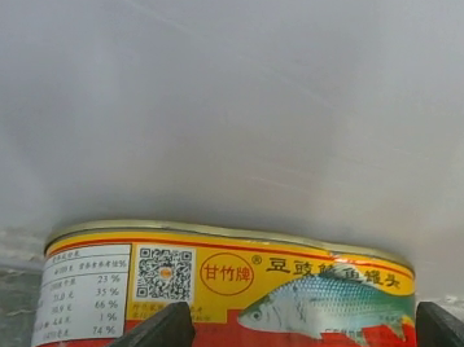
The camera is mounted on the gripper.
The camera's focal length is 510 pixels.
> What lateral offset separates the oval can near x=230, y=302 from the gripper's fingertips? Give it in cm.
2.3 centimeters to the left.
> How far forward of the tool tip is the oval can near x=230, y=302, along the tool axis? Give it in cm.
1.0 centimeters.
